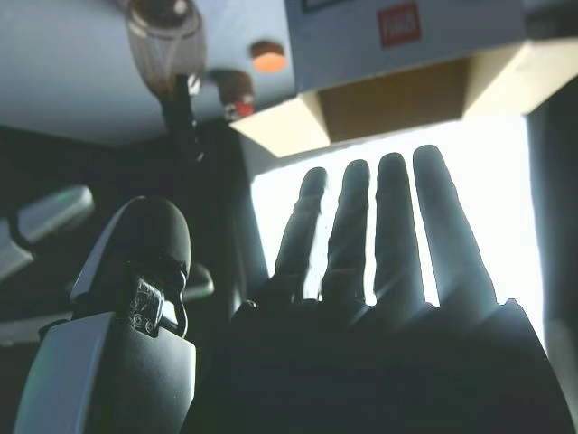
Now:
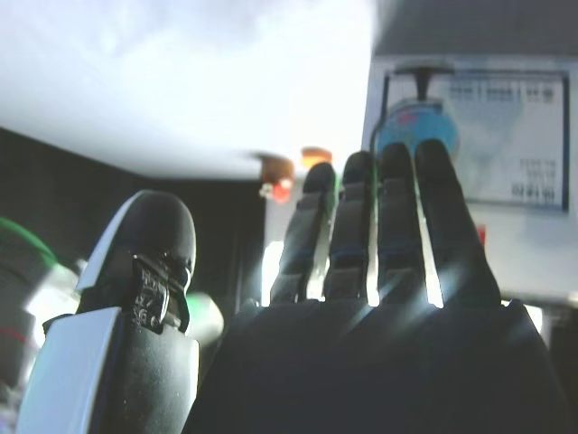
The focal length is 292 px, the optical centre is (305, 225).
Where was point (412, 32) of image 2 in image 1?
out of view
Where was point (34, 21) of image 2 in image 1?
out of view
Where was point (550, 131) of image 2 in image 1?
out of view
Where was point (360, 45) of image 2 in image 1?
out of view
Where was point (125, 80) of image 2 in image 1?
[28, 49]
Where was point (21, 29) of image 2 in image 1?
out of view
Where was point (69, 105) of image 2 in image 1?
out of view
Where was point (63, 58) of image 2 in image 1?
out of view
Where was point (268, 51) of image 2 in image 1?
out of view
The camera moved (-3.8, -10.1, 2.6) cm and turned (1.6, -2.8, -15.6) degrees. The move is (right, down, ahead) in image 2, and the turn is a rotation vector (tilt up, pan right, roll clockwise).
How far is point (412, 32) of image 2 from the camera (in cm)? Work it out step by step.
Match in image 1: out of view, so can't triangulate
Depth by eye ~ 16.4 cm
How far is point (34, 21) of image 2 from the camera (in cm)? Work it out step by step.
Match in image 1: out of view, so can't triangulate
Depth by eye ~ 20.8 cm
